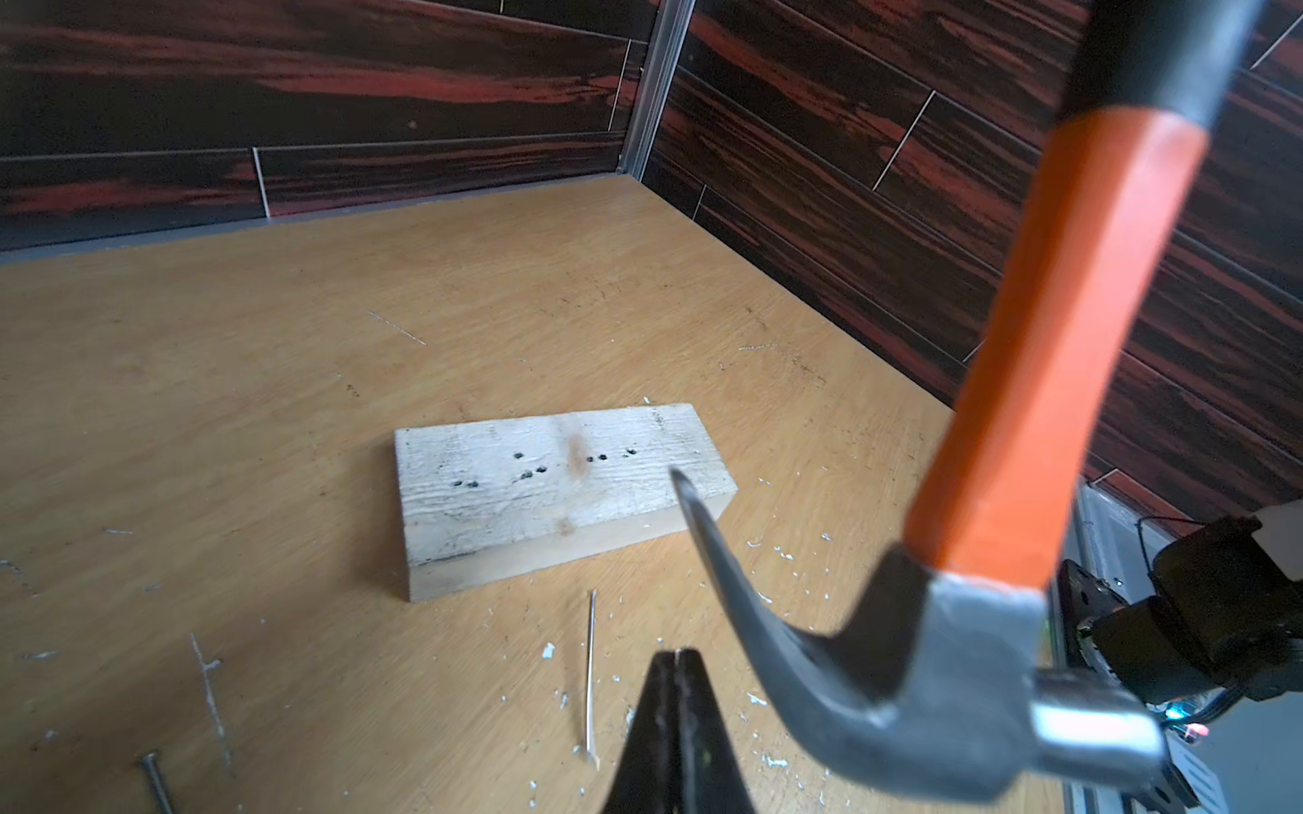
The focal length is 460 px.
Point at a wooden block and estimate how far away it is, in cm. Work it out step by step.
Pixel: (536, 493)
Edges: (404, 516), (734, 483)
Apparent span = sqrt((734 - 404)^2 + (516 - 483)^2) = 332 px
Real span ≈ 19.7 cm
Depth = focal length * real span / apparent span = 460 * 19.7 / 332 = 27.3 cm
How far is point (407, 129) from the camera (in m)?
0.44
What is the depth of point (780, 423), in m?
0.45
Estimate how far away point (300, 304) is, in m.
0.33
